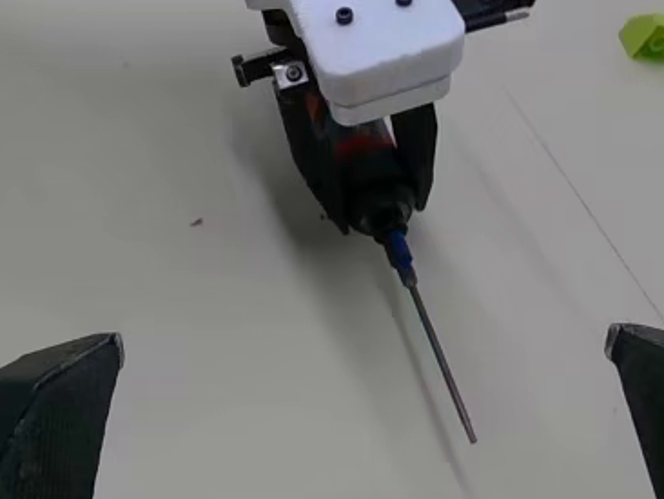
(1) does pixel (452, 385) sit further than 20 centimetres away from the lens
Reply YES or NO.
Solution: YES
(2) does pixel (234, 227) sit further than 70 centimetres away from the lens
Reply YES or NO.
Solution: NO
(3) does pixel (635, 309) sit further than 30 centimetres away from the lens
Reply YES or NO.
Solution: YES
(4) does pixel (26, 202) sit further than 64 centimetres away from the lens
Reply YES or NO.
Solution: NO
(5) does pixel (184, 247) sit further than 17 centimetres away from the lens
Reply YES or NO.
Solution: YES
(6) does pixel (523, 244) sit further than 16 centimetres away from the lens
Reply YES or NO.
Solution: YES
